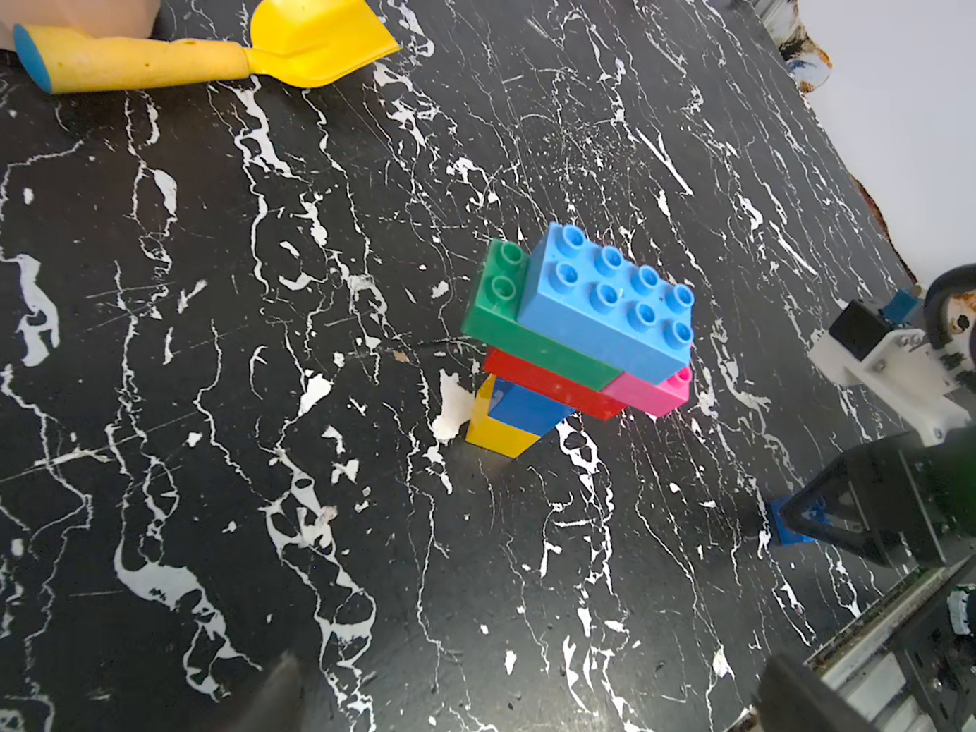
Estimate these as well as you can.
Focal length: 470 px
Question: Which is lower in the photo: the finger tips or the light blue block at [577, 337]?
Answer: the finger tips

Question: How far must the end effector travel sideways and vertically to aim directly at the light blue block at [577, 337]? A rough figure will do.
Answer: right by 1 cm, up by 3 cm

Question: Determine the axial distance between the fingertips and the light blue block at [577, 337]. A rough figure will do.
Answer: 10 cm

